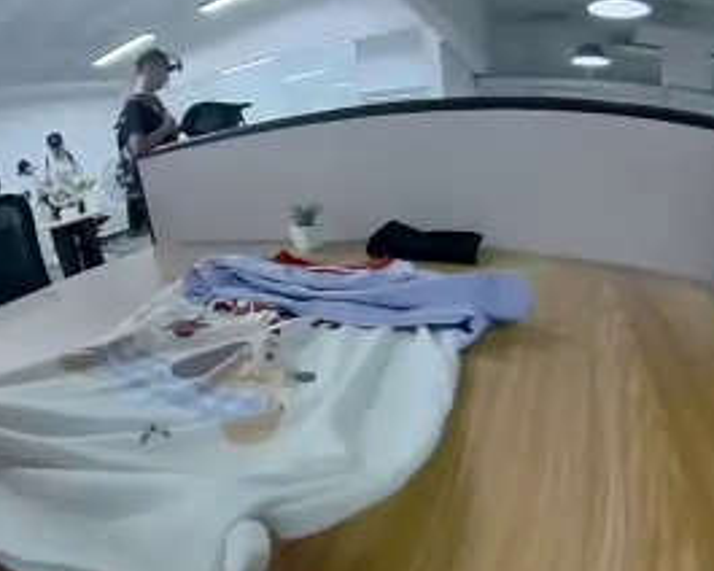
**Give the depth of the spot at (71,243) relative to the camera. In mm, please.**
~3539 mm

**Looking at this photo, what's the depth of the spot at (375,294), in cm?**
~44.6 cm

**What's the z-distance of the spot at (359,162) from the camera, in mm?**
~818 mm

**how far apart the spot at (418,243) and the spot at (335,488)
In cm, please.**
~56.0 cm

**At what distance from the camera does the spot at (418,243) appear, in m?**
~0.721 m

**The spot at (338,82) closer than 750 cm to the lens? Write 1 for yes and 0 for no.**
1

